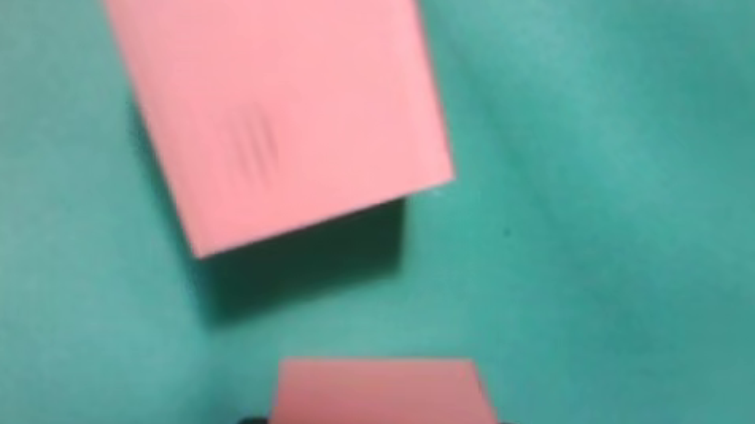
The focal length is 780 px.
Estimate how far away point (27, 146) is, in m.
0.106
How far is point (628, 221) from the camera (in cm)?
12.6
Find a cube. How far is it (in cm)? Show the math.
Pixel: (269, 34)
Endpoints: (142, 114), (422, 34)
Span in the image = √((422 - 142)² + (114 - 34)²) = 291 px
Actual span ≈ 3.0 cm
Depth = focal length × actual span / span in the image = 780 × 3.0 / 291 = 8.0 cm
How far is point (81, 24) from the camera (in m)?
0.102
